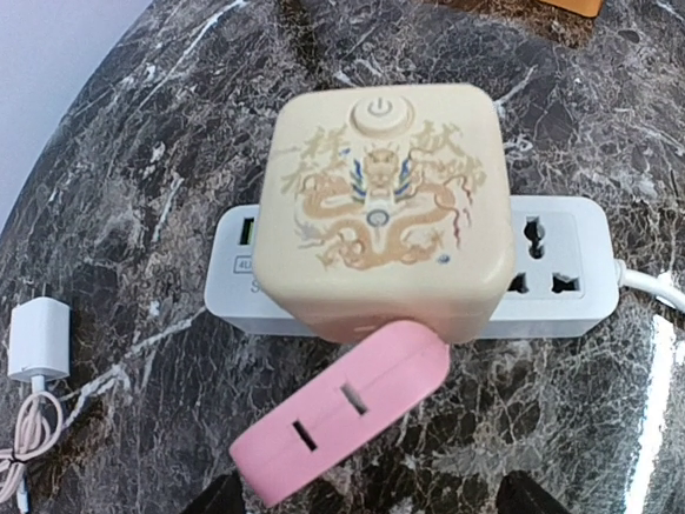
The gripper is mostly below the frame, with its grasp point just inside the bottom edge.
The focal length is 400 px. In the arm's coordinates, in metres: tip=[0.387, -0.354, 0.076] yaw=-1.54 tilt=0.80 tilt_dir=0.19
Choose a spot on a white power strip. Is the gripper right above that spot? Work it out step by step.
White power strip: pixel (563, 293)
Spot straight below the gripper: (400, 474)
Offset right in the image ≈ 0.062 m
Offset up in the image ≈ 0.059 m
Image right, in the arm's axes = (cos(yaw), sin(yaw)) = (cos(-1.54), sin(-1.54)) = (0.031, -1.000)
Image up, in the arm's axes = (-sin(yaw), cos(yaw)) = (1.000, 0.031)
Move = offset right × image right + offset up × image up = 0.062 × (0.031, -1.000) + 0.059 × (1.000, 0.031) = (0.061, -0.060) m
Target = tip + move = (0.387, -0.354) + (0.061, -0.060) = (0.448, -0.414) m
Length of the move = √(0.061² + (-0.060)²) = 0.086 m
Lined up (within 0.02 m)? 0.086 ≥ 0.02, so no
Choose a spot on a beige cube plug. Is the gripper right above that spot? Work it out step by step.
Beige cube plug: pixel (383, 224)
Spot straight below the gripper: (400, 474)
Offset right in the image ≈ 0.008 m, after correcting for the viewing angle (in raw pixels, the point is left of the landing spot)
Offset up in the image ≈ 0.057 m
Image right, in the arm's axes = (cos(yaw), sin(yaw)) = (cos(-1.54), sin(-1.54)) = (0.031, -1.000)
Image up, in the arm's axes = (-sin(yaw), cos(yaw)) = (1.000, 0.031)
Move = offset right × image right + offset up × image up = 0.008 × (0.031, -1.000) + 0.057 × (1.000, 0.031) = (0.057, -0.006) m
Target = tip + move = (0.387, -0.354) + (0.057, -0.006) = (0.444, -0.360) m
Length of the move = √(0.057² + (-0.006)²) = 0.057 m
Lined up (within 0.02 m)? 0.057 ≥ 0.02, so no
